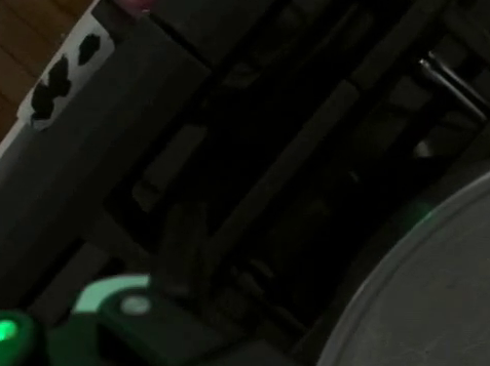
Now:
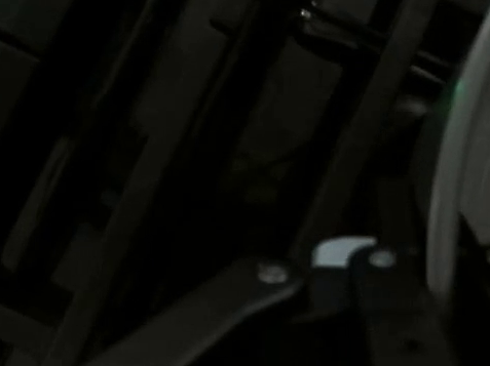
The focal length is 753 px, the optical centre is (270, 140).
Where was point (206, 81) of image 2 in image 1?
[334, 124]
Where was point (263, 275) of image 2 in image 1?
on the gripper
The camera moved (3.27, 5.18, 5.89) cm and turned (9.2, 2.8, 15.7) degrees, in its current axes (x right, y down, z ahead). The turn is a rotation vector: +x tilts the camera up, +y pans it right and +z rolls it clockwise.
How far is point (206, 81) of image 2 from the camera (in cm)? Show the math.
Same point in image 1: (334, 124)
Lens distortion: small
Without the rotation = (334, 124) rotated by (-9.2, -2.8, -15.7) degrees = (308, 232)
Parallax in y = 232 − 81 = 151 px
Pixels from centre = 232 − 140 = 92 px
Depth = (focal length × move down − pixels from centre × move ahead) / parallax = (753 × 5.18 − 92 × 5.89) / 151 = (3900.54 − 541.88) / 151 = 3358.66 / 151 = 22.2 cm
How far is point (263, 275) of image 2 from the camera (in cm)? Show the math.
Same point in image 1: it moves with the camera, so can't triangulate
Estimated depth ≈ 11.9 cm
